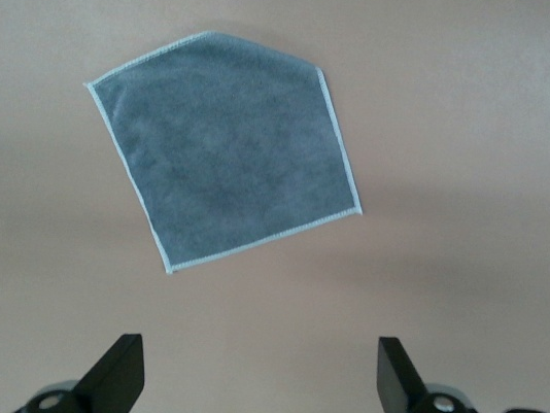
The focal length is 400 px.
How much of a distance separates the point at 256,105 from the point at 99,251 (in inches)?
9.96

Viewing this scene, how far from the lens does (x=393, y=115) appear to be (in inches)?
16.65

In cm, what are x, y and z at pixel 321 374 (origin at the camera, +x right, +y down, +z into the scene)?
(6.0, 21.5, 51.1)

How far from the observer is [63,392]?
4.51 inches

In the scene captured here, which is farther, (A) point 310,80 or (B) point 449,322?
(B) point 449,322

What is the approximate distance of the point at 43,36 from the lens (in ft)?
1.36

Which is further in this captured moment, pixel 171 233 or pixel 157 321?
pixel 157 321

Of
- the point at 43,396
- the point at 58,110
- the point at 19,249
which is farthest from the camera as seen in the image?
the point at 19,249

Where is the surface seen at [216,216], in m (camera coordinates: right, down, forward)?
(-0.066, 0.012, 0.460)

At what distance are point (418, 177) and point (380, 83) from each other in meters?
0.11

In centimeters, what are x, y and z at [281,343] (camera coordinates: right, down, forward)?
(0.9, 17.1, 50.1)

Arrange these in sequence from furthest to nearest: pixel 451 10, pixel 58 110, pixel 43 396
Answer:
pixel 58 110 → pixel 451 10 → pixel 43 396

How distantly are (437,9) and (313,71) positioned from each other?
13.9 centimetres

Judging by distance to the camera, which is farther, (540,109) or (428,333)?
(428,333)

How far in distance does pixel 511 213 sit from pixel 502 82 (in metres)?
0.15

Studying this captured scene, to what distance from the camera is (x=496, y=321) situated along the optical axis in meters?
0.48

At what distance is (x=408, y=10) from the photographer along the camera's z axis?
395 millimetres

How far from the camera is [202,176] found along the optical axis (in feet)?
1.47

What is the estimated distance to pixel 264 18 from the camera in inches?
15.84

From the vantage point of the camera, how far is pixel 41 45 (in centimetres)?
41.9

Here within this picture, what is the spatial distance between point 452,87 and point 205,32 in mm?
265

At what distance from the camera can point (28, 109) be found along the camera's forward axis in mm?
437

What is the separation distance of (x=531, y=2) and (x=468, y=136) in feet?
0.47
